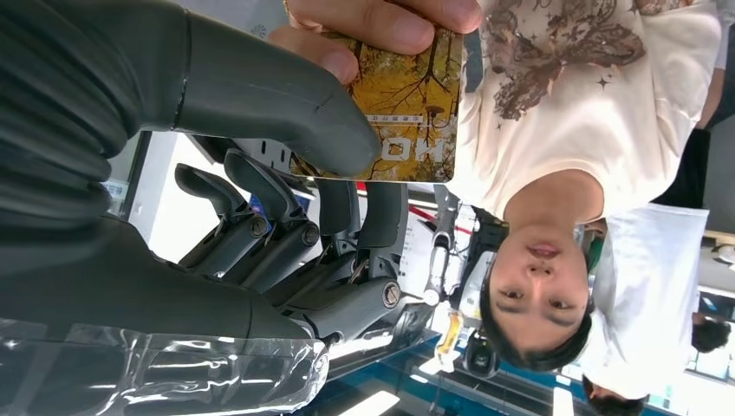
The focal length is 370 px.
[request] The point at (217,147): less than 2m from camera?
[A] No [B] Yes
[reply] B
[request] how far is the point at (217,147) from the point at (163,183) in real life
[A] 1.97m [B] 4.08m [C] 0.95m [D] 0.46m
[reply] A
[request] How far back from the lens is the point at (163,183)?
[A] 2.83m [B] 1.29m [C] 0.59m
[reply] A
